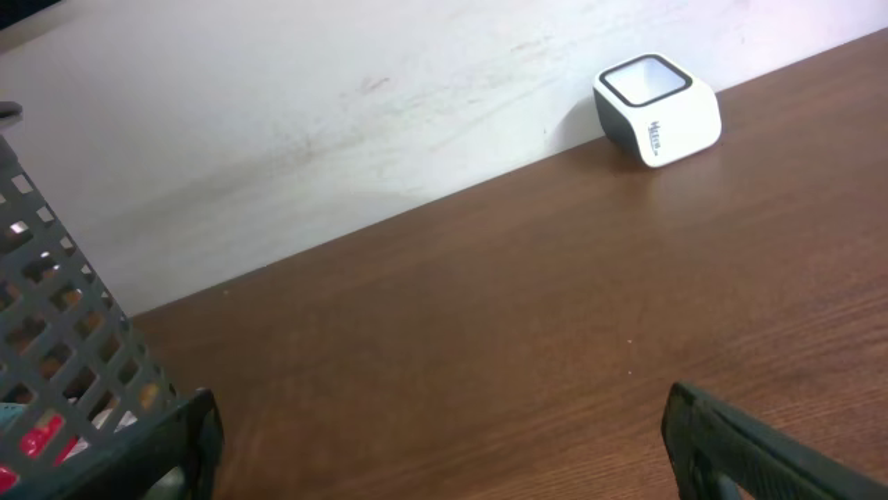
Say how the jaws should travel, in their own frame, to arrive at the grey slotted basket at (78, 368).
9.4 inches left; 4.9 inches down; 6.1 inches forward
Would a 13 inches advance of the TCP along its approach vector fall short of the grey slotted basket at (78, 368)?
No
